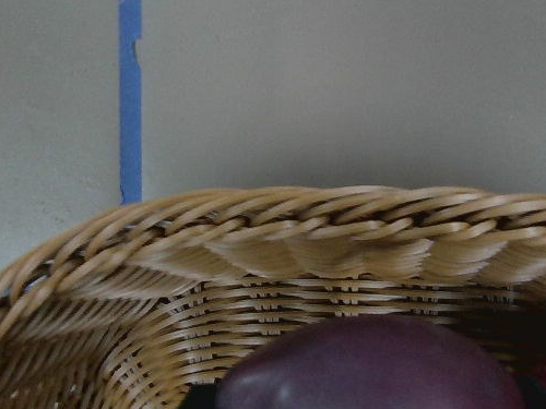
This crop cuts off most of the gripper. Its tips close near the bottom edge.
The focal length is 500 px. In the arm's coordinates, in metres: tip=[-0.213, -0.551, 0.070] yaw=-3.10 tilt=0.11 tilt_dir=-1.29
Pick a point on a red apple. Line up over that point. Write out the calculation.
Red apple: pixel (365, 393)
Going straight down, the gripper lands at: (358, 396)
Gap right in the image ≈ 0.000 m
Gap up in the image ≈ 0.012 m
Image right, in the arm's axes = (cos(yaw), sin(yaw)) = (cos(-3.10), sin(-3.10)) = (-0.999, -0.042)
Image up, in the arm's axes = (-sin(yaw), cos(yaw)) = (0.042, -0.999)
Move = gap right * image right + gap up * image up = 0.000 * (-0.999, -0.042) + 0.012 * (0.042, -0.999) = (0.001, -0.012) m
New position = tip + move = (-0.213, -0.551) + (0.001, -0.012) = (-0.212, -0.563) m
Distance to move = sqrt(0.001^2 + (-0.012)^2) = 0.012 m
Lined up before moving (within 0.02 m)? 0.012 < 0.02, so yes
